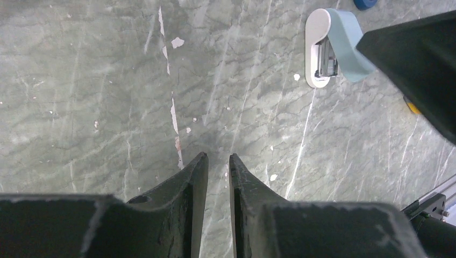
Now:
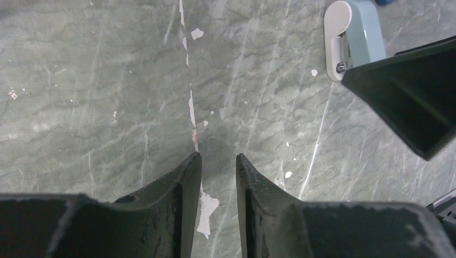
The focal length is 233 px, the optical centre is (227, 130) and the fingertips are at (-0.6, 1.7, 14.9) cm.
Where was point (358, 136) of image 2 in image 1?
[342, 137]
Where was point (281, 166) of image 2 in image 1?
[266, 170]
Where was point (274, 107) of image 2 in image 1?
[257, 112]
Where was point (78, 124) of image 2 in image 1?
[59, 135]
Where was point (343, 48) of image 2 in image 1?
[322, 55]
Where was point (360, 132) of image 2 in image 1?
[344, 133]
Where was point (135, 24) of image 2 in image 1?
[114, 35]
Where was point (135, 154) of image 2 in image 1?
[118, 163]
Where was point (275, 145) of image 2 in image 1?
[259, 149]
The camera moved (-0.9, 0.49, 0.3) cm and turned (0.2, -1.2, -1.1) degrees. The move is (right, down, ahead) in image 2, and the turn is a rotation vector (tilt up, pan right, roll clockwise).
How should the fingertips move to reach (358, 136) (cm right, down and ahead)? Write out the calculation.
Same point in image 1: (342, 137)
Lens distortion: small
Corrected for the turn = (342, 137) rotated by (-0.2, 1.2, 1.1) degrees = (348, 140)
Parallax in x = 348 - 358 = -10 px
Pixels from centre = 348 - 227 = 121 px
Depth = (focal length * move right - pixels from centre * move ahead) / parallax = (233 * (-0.9) - 121 * 0.3) / (-10) = (-209.7 - 36.3) / (-10) = -246 / (-10) = 24.6 cm
Right of the camera: about 14.0 cm
Down from the camera: about 0.6 cm
From the fingertips = (right, down, depth) - fingertips = (14.0, 0.6, 24.6) - (-0.6, 1.7, 14.9) = (14.6, -1.1, 9.7) cm
Is that point where the fingertips would close? no
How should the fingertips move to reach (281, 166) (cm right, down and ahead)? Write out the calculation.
Same point in image 1: (266, 170)
Lens distortion: small
Corrected for the turn = (266, 170) rotated by (-0.2, 1.2, 1.1) degrees = (270, 172)
Parallax in x = 270 - 281 = -11 px
Pixels from centre = 270 - 227 = 43 px
Depth = (focal length * move right - pixels from centre * move ahead) / parallax = (233 * (-0.9) - 43 * 0.3) / (-11) = (-209.7 - 12.9) / (-11) = -222.6 / (-11) = 20.2 cm
Right of the camera = (x - centre x) * depth / focal length = (281 - 227) * 20.2 / 233 = 4.7 cm
Down from the camera = (y - centre y) * depth / focal length = (166 - 130) * 20.2 / 233 = 3.1 cm
From the fingertips = (right, down, depth) - fingertips = (4.7, 3.1, 20.2) - (-0.6, 1.7, 14.9) = (5.3, 1.4, 5.3) cm
Is that point where the fingertips would close? no
